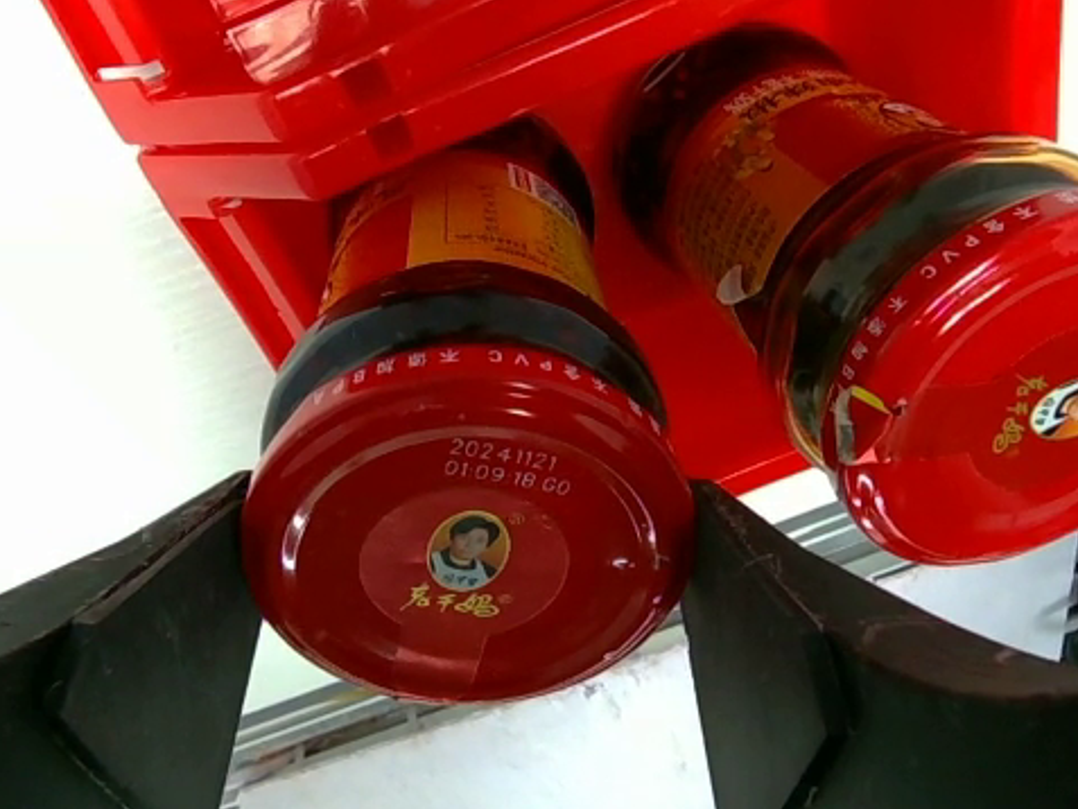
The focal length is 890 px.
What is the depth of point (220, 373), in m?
0.260
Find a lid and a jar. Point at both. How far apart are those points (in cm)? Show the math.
Lid: at (1052, 353), depth ~ 12.6 cm
Jar: at (997, 333), depth ~ 12.2 cm
Gap in the image plane ~ 1.0 cm
Depth gap = 12.6 - 12.2 = 0.4 cm
Total distance = sqrt(gap in the image plane**2 + depth gap**2) = sqrt(1.0**2 + 0.4**2) = 1.1 cm
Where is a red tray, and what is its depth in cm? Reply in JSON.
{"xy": [480, 10], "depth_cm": 14.6}
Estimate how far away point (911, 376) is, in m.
0.124
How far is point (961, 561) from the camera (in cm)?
14.7
